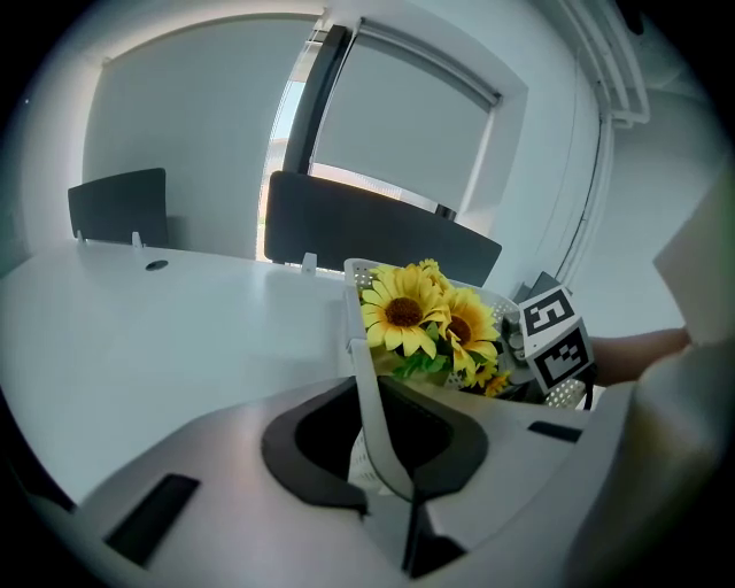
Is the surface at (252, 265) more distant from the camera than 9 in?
Yes

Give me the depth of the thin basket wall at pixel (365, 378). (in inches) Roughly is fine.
About 4 in

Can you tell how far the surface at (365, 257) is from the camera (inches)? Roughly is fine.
About 19 in

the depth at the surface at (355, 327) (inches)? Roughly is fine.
About 5 in

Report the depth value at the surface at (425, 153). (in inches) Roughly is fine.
About 23 in

